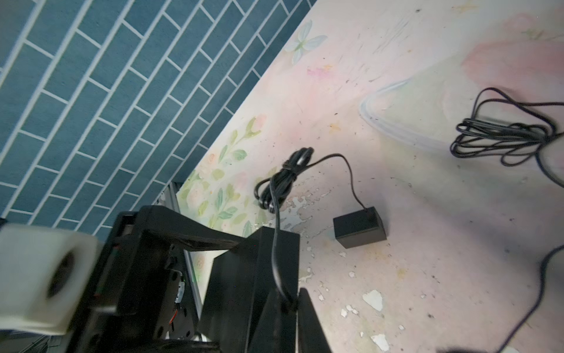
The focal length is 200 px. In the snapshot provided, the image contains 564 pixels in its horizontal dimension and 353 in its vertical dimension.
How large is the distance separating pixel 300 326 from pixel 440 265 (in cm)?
19.4

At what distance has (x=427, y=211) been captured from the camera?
0.217m

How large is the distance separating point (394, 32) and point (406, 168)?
0.226 meters

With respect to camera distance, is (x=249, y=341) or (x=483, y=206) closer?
(x=249, y=341)

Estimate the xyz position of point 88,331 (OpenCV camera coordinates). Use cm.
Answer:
(-12.3, 8.4, 12.2)

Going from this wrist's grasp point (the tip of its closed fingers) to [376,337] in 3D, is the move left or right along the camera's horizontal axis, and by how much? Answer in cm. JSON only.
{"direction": "right", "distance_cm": 9.3}

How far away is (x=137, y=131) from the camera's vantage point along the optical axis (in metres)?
0.489

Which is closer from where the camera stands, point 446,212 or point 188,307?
point 446,212

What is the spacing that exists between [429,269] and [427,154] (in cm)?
12.1

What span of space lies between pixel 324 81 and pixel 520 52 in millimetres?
245

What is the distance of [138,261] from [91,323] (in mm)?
38

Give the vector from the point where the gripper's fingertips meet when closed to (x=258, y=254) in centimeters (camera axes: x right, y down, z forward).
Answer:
(-1.5, -1.3, 2.0)

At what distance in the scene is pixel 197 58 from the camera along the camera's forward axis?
1.541 feet

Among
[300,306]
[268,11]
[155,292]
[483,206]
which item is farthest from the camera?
[268,11]

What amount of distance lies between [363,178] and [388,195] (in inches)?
1.51

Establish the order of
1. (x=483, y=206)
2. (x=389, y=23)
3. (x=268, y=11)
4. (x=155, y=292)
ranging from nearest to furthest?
1. (x=155, y=292)
2. (x=483, y=206)
3. (x=389, y=23)
4. (x=268, y=11)

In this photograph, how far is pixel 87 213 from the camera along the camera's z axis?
53.2cm

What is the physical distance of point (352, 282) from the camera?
0.767 ft

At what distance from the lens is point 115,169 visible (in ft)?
1.666

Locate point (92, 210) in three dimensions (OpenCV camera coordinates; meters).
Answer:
(-0.525, 0.063, 0.533)

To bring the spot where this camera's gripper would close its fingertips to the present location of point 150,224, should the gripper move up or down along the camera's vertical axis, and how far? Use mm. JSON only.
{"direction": "up", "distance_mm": 22}

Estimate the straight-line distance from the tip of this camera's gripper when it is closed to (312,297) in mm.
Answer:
183

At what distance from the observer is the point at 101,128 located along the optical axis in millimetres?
448

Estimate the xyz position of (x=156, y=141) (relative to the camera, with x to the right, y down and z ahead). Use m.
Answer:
(-0.344, -0.107, 0.521)

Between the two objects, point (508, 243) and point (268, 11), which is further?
point (268, 11)

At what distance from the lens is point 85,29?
1.182 ft

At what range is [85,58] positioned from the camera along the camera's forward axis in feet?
1.243
